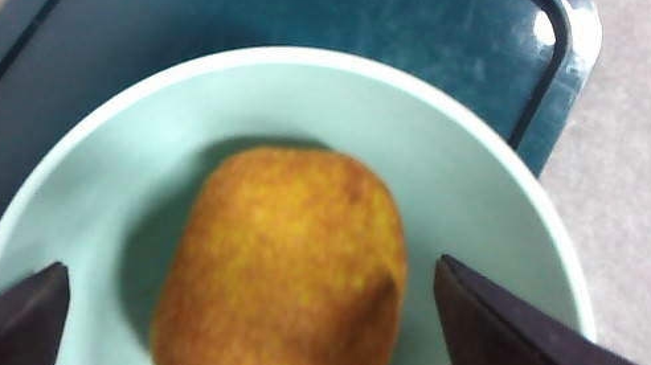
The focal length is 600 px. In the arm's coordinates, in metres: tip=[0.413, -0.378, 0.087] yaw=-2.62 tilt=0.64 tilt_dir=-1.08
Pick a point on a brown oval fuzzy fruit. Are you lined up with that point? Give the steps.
Brown oval fuzzy fruit: at (281, 294)
Going straight down, the gripper lands at: (259, 276)
Offset right in the image ≈ 0.004 m
Offset up in the image ≈ -0.003 m
Image right, in the arm's axes = (cos(yaw), sin(yaw)) = (cos(-2.62), sin(-2.62)) = (-0.867, -0.498)
Image up, in the arm's axes = (-sin(yaw), cos(yaw)) = (0.498, -0.867)
Move = offset right * image right + offset up * image up = 0.004 * (-0.867, -0.498) + (-0.003) * (0.498, -0.867) = (-0.005, 0.001) m
Goal = tip + move = (0.413, -0.378) + (-0.005, 0.001) = (0.408, -0.377) m
Distance to move = sqrt((-0.005)^2 + 0.001^2) = 0.005 m
Lined up (within 0.02 m)? 0.005 < 0.02, so yes
